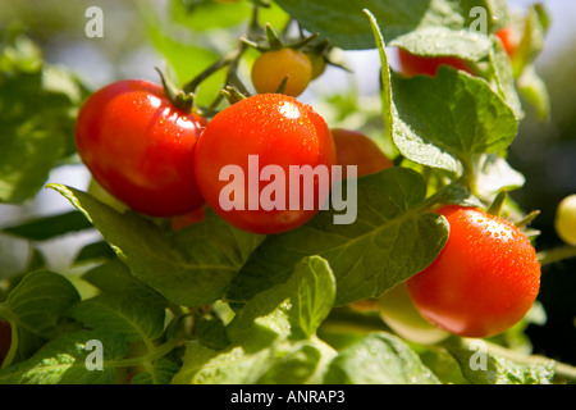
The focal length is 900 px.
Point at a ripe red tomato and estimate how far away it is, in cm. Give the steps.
Location: (260, 153)
Edges: (227, 221), (301, 103)
Span in pixels = √((301 - 227)² + (221 - 103)²) = 139 px
Real span ≈ 3.1 cm
Distance = focal length × real span / span in pixels = 900 × 3.1 / 139 = 20.1 cm
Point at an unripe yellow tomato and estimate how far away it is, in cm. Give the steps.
Location: (282, 69)
Edges: (252, 73), (311, 69)
Span in pixels = √((311 - 252)² + (73 - 69)²) = 59 px
Real span ≈ 1.5 cm
Distance = focal length × real span / span in pixels = 900 × 1.5 / 59 = 22.9 cm
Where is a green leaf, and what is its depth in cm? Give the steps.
Location: (356, 244)
Edges: (228, 287), (435, 215)
Span in pixels = √((435 - 228)² + (287 - 215)²) = 219 px
Real span ≈ 5.1 cm
Distance = focal length × real span / span in pixels = 900 × 5.1 / 219 = 21.0 cm
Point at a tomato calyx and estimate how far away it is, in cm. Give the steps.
Location: (177, 94)
Edges: (155, 67), (192, 109)
Span in pixels = √((192 - 155)² + (109 - 67)²) = 56 px
Real span ≈ 1.4 cm
Distance = focal length × real span / span in pixels = 900 × 1.4 / 56 = 22.5 cm
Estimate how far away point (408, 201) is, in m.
0.211
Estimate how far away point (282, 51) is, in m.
0.221
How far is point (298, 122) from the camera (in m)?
0.202
